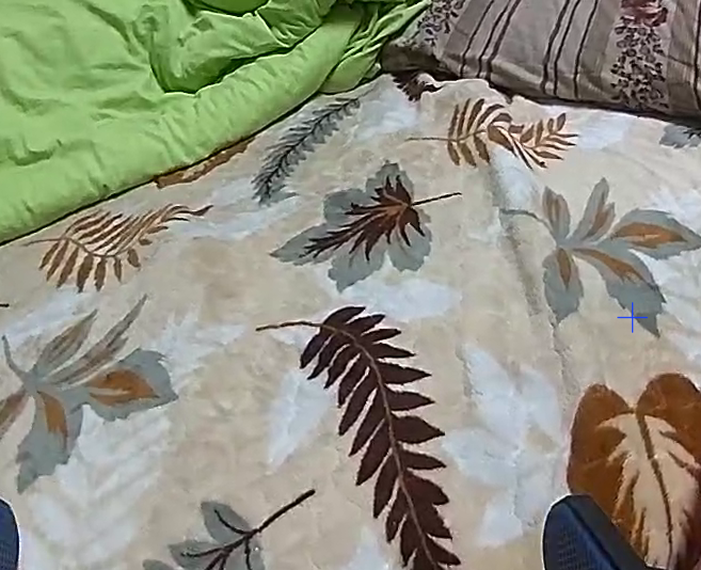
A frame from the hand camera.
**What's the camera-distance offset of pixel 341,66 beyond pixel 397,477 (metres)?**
0.464 m

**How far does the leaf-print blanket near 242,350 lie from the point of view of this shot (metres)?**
0.381 m

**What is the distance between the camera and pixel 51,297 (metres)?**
0.472 m

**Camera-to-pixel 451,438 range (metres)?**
0.299 m

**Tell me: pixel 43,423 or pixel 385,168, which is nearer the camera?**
pixel 43,423

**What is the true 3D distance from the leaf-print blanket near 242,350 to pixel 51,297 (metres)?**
0.193 m

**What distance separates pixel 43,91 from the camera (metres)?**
0.655 m

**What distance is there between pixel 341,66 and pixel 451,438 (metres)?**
0.560 m

